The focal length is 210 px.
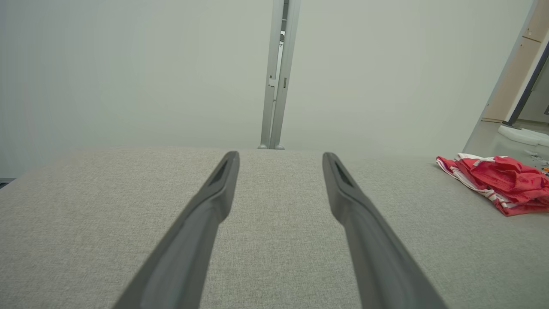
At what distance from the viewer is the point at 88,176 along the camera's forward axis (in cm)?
34.1

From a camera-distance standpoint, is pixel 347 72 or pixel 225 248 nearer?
pixel 225 248

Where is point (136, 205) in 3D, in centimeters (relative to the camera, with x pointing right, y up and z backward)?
(-19.3, -8.3, -29.0)

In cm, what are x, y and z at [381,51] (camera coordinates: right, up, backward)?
(38.8, 34.4, -74.5)

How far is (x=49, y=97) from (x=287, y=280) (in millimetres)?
917

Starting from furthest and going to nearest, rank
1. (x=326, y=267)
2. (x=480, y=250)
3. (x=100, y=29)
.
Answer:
(x=100, y=29) > (x=480, y=250) > (x=326, y=267)

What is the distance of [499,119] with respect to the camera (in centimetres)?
288.6

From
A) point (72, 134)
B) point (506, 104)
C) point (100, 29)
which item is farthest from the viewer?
point (506, 104)

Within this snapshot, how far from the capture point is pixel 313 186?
374 millimetres

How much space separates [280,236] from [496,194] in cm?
45.6

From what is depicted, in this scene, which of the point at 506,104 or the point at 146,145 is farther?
the point at 506,104

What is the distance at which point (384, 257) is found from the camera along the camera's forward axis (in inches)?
2.38

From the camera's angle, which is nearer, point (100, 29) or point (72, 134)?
point (100, 29)

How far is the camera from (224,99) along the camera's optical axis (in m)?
0.74

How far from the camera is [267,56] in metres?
0.70

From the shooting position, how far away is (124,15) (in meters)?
0.59

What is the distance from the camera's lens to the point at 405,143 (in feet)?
3.08

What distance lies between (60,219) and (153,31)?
0.58 meters

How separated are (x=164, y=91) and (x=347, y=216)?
0.77 metres

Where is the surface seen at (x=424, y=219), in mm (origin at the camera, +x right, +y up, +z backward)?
(244, -118, -330)

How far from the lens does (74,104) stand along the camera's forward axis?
673 millimetres

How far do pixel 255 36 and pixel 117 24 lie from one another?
409 mm

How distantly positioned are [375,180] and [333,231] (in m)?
0.19
